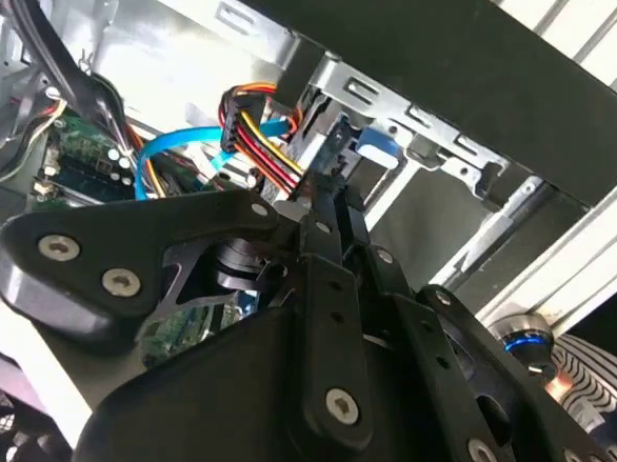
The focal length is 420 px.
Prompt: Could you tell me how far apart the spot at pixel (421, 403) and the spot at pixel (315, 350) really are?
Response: About 2.4 cm.

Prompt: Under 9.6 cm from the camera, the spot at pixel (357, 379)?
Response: Yes.

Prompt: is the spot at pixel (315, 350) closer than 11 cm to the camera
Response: Yes.

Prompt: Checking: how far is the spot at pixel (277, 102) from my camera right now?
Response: About 14.2 cm.

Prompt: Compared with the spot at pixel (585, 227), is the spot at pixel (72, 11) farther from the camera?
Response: No.

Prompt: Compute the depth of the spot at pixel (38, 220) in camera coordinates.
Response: About 7.2 cm.

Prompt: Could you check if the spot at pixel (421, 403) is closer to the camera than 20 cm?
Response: Yes.

